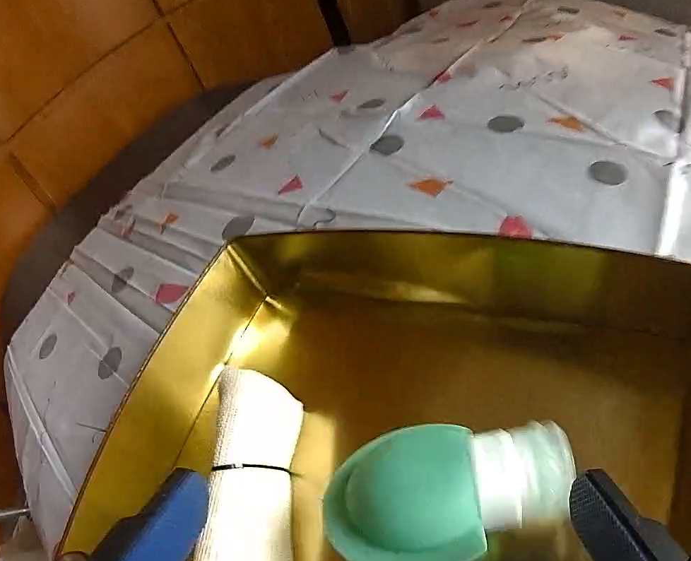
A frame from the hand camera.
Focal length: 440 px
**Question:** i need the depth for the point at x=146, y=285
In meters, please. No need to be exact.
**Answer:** 0.36 m

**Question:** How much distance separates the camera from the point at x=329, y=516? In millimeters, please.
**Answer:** 144 mm

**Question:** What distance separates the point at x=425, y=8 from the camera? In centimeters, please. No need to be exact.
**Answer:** 116 cm

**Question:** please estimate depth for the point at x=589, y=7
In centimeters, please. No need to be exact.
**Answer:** 46 cm

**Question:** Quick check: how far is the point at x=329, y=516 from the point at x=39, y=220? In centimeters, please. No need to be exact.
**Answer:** 80 cm

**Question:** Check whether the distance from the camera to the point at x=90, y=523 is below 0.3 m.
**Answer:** yes

